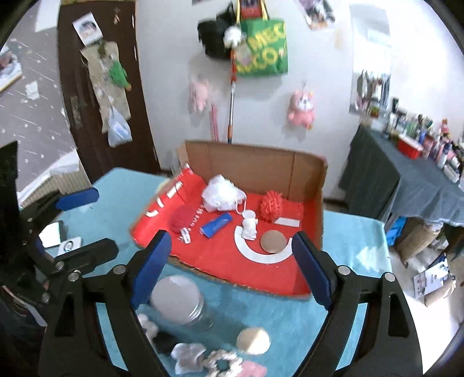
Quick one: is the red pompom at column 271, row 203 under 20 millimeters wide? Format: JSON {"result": false}
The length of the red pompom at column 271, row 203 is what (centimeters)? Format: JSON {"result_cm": 7.2}
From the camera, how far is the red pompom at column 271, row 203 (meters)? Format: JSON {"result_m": 0.367}
